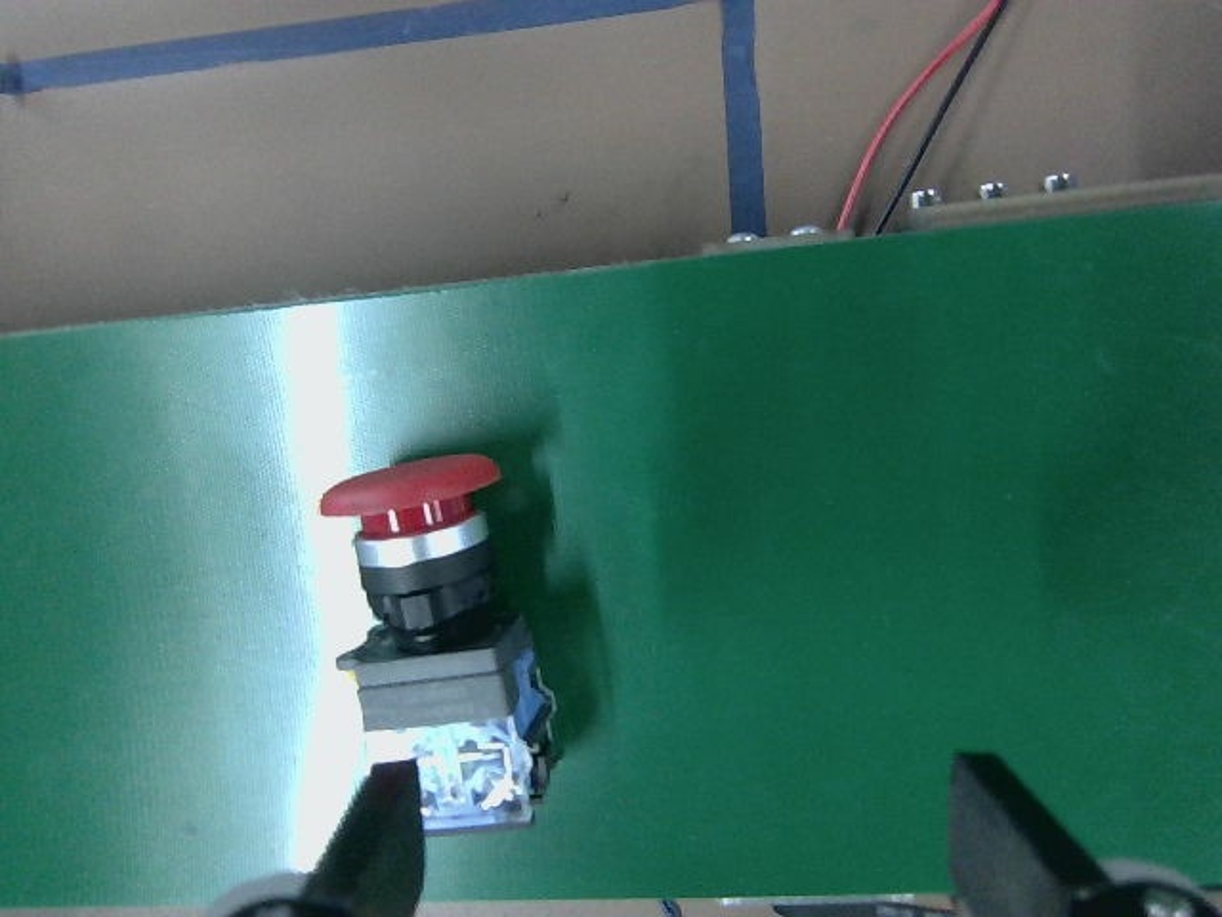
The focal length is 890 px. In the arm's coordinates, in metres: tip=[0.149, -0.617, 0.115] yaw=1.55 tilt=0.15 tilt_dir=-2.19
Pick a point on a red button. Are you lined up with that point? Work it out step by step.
Red button: at (409, 497)
Going straight down, the gripper lands at: (691, 695)
Gap right in the picture ≈ -0.056 m
Gap up in the picture ≈ 0.050 m
Picture right, in the arm's axes = (cos(yaw), sin(yaw)) = (cos(1.55), sin(1.55)) = (0.021, 1.000)
Picture up, in the arm's axes = (-sin(yaw), cos(yaw)) = (-1.000, 0.021)
Move = gap right * picture right + gap up * picture up = -0.056 * (0.021, 1.000) + 0.050 * (-1.000, 0.021) = (-0.051, -0.055) m
Goal = tip + move = (0.149, -0.617) + (-0.051, -0.055) = (0.098, -0.672) m
Length of the move = sqrt((-0.051)^2 + (-0.055)^2) = 0.075 m
Lined up (within 0.02 m)? 0.075 >= 0.02, so no
